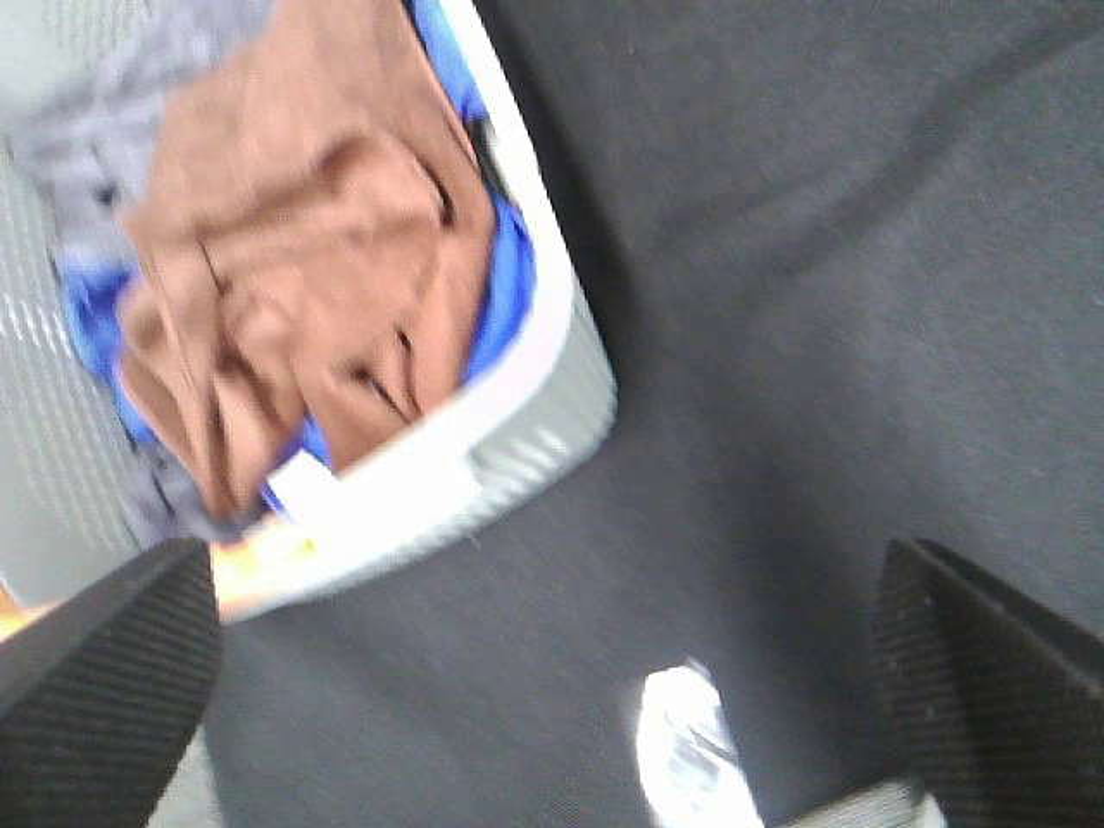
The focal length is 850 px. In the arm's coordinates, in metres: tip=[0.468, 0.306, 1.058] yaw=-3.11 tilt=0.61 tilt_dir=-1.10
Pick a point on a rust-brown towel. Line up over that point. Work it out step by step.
Rust-brown towel: at (295, 259)
Spot straight below the gripper: (718, 557)
Gap right in the image: about -0.198 m
Gap up in the image: about 0.143 m
Image right, in the arm's axes = (cos(yaw), sin(yaw)) = (cos(-3.11), sin(-3.11)) = (-1.000, -0.032)
Image up, in the arm's axes = (-sin(yaw), cos(yaw)) = (0.032, -1.000)
Move = gap right * image right + gap up * image up = -0.198 * (-1.000, -0.032) + 0.143 * (0.032, -1.000) = (0.203, -0.137) m
New position = tip + move = (0.468, 0.306) + (0.203, -0.137) = (0.671, 0.169) m
Distance to move = sqrt(0.203^2 + (-0.137)^2) = 0.245 m
Lined up before moving (within 0.02 m)? 0.245 >= 0.02, so no
